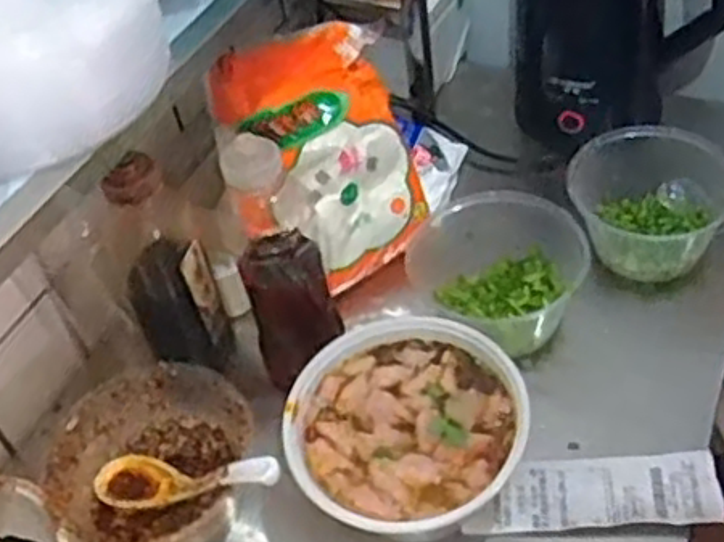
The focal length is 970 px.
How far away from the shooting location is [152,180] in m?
0.693

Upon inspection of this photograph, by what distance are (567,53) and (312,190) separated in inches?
14.80

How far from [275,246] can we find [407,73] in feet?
1.321

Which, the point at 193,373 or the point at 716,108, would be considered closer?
the point at 193,373

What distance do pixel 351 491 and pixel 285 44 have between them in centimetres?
37.5

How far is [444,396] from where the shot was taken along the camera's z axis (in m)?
0.706

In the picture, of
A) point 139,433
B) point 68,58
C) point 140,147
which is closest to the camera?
point 68,58

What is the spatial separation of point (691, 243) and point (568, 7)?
306mm

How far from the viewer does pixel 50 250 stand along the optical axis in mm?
778

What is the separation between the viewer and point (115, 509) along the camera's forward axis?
2.386 feet

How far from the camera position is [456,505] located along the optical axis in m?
0.644

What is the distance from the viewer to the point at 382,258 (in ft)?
2.887

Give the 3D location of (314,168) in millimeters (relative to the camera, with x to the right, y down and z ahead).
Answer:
(-39, -86, 807)

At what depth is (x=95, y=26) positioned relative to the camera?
1.792 feet

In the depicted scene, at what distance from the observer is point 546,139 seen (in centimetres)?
101.7

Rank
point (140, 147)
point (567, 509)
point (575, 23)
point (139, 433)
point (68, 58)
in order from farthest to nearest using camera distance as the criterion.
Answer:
point (575, 23) > point (140, 147) > point (139, 433) > point (567, 509) > point (68, 58)

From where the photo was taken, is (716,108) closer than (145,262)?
No

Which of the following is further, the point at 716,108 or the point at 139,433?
the point at 716,108

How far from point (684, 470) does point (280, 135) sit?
0.406 meters

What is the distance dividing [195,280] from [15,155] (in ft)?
0.746

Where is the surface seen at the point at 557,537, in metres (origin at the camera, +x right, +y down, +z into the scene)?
(0.140, 0.190, 0.694)

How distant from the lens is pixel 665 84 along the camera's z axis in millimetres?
1057

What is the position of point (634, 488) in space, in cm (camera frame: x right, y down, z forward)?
(20.0, 15.8, 70.6)
